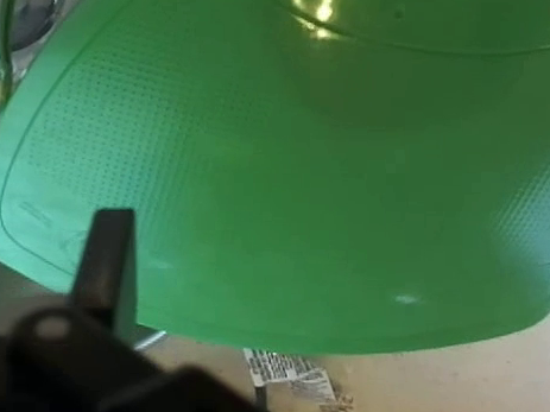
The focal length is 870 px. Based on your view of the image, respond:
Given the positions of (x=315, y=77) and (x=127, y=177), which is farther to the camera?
(x=127, y=177)

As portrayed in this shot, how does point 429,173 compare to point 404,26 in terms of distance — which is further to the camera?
point 429,173

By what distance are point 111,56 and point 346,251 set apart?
0.412 feet

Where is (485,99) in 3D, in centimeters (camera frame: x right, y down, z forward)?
(7.6, -3.9, 32.2)

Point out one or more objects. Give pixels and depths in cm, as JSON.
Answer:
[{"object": "lid", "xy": [315, 158], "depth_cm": 33.1}]

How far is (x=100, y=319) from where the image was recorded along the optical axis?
12.5 cm

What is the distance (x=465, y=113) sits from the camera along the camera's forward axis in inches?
12.78

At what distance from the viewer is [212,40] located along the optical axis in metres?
0.299

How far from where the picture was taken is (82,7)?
29.9cm

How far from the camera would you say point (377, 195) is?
34.4 cm

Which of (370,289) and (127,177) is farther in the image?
(370,289)

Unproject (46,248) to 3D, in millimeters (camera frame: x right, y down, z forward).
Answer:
(-96, 18, 361)

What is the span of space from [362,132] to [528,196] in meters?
0.075

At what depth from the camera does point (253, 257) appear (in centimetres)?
36.1

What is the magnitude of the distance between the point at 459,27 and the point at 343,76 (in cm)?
4.2

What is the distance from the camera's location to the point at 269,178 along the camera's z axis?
1.104 feet

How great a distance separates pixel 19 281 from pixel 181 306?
0.888 feet

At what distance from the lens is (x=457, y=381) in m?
0.783
